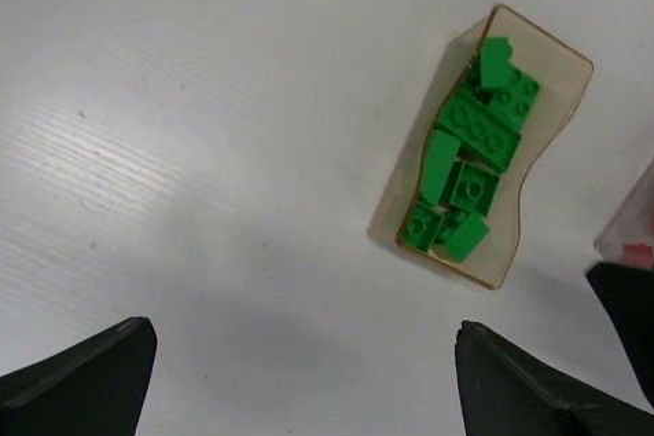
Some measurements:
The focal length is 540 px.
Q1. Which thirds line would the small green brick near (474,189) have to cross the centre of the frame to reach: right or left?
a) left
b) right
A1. a)

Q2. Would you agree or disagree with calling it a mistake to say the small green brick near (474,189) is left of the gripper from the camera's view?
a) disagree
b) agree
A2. b)

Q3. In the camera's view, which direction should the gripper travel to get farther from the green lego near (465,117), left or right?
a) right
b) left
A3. b)

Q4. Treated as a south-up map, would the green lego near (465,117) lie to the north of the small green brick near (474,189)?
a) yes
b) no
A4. b)

